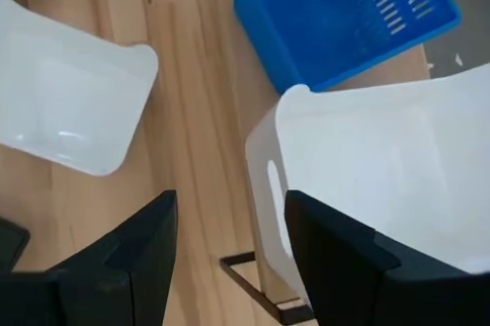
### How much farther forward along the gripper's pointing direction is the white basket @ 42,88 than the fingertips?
roughly 0.284 m

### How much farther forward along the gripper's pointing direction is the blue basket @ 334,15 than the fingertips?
roughly 0.382 m

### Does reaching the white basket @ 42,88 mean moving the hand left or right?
left

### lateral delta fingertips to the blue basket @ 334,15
right 0.161 m

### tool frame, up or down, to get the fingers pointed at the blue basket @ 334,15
up

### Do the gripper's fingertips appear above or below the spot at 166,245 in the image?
above

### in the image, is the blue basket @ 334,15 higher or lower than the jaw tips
higher

